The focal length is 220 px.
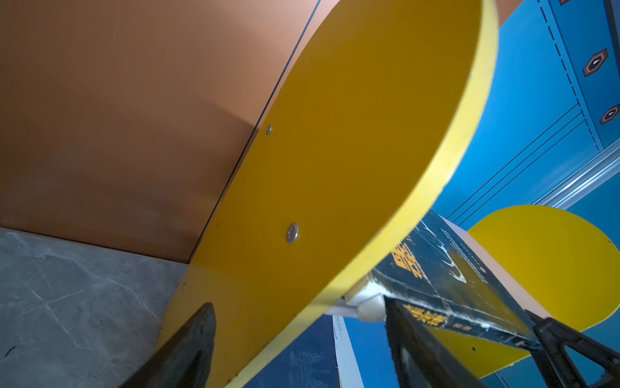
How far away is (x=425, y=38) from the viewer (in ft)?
0.27

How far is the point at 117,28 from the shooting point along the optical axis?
0.27m

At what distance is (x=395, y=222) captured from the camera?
0.233ft

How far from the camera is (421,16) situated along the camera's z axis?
3.48 inches

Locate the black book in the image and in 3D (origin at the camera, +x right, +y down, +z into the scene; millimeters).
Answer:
(446, 279), at (93, 54, 141)

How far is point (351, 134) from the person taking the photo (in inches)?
4.00

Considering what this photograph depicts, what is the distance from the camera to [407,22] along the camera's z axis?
9.5 cm

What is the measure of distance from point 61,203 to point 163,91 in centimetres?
27.6

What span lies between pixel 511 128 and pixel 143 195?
2.577 ft

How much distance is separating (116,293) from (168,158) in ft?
0.81

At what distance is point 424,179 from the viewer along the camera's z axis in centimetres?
6.6

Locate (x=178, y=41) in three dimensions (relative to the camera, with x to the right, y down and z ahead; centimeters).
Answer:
(-16.3, -18.4, 28.7)

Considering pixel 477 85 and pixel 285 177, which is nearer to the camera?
pixel 477 85

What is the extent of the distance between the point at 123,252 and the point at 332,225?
52.8 cm

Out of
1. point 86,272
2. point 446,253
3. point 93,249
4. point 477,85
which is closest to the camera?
point 477,85

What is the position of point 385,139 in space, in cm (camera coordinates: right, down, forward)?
(3.2, -1.8, 8.3)

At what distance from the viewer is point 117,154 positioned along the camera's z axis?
13.91 inches

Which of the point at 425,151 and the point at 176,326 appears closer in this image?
the point at 425,151
